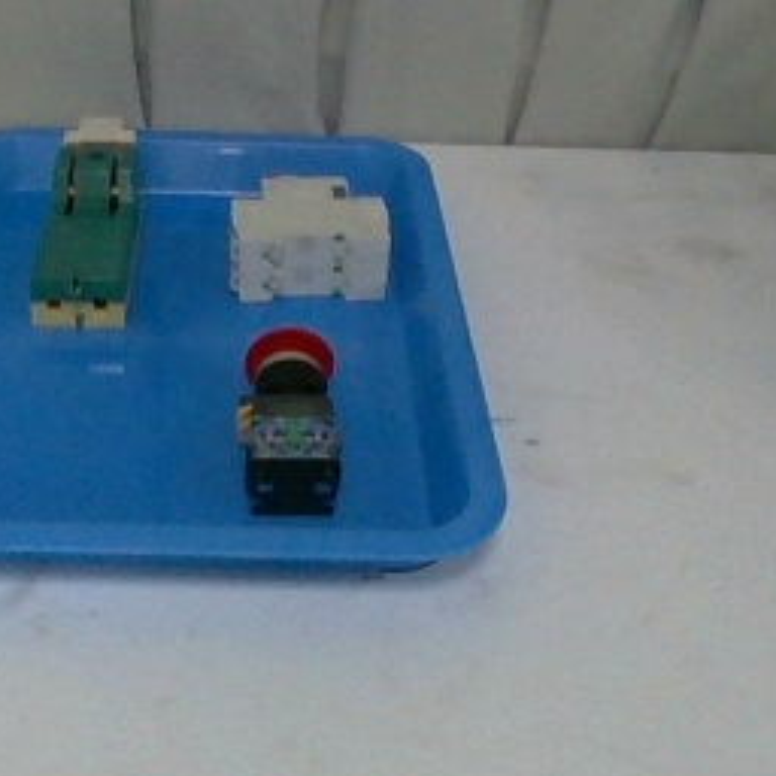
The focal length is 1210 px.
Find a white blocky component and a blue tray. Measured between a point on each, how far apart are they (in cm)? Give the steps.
White blocky component: at (310, 237), depth ≈ 56.8 cm
Blue tray: at (25, 438), depth ≈ 49.6 cm
Gap across the image ≈ 14.5 cm
Depth gap = 56.8 - 49.6 = 7.2 cm
Straight-line distance = sqrt(gap across the image^2 + depth gap^2) = sqrt(14.5^2 + 7.2^2) = 16.2 cm
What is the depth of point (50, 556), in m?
0.411
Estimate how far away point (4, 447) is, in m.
0.490
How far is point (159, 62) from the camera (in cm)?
70.2
